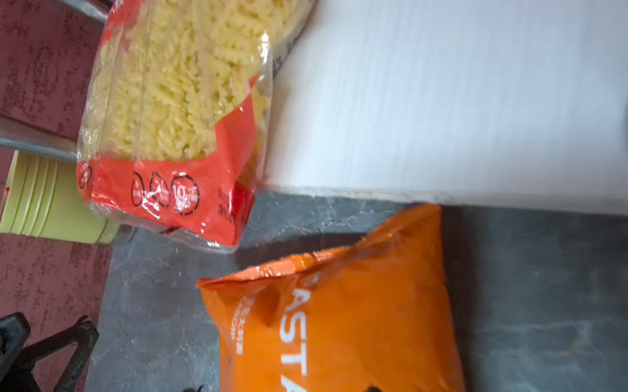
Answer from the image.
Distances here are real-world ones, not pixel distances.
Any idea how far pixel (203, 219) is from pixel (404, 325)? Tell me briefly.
Straight-line distance, pixel (203, 219) to pixel (404, 325): 112mm.
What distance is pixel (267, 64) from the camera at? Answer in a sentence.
Relative to the camera, pixel (267, 64) sits at a depth of 168mm.
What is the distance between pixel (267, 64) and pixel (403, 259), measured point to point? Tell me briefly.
Between pixel (267, 64) and pixel (403, 259), the distance is 110mm.
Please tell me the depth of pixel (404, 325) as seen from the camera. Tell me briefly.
The depth of pixel (404, 325) is 146mm.
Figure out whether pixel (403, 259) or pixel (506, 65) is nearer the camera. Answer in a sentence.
Between pixel (506, 65) and pixel (403, 259), the one closer to the camera is pixel (506, 65).
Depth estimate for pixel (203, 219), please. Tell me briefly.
From the viewpoint of this photo, pixel (203, 219) is 175mm away.
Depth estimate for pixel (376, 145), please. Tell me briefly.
Pixel (376, 145) has a depth from the camera of 142mm.
